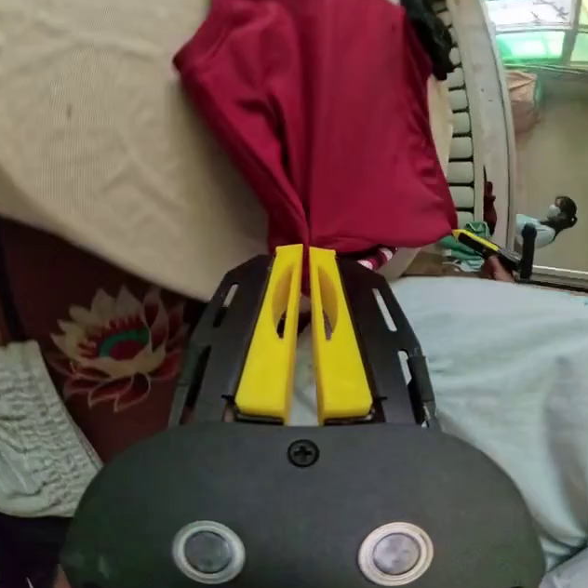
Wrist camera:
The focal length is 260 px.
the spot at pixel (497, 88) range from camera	78.7 centimetres
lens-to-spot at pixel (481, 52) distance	73.2 centimetres
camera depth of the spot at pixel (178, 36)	13.4 centimetres
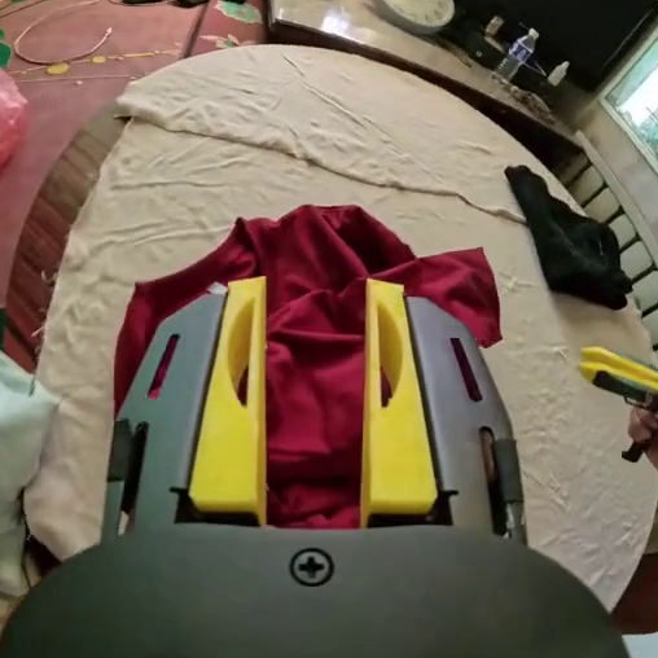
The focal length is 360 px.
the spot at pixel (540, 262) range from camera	65.5 centimetres
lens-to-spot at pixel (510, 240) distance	64.8 centimetres
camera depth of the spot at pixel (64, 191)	34.6 centimetres
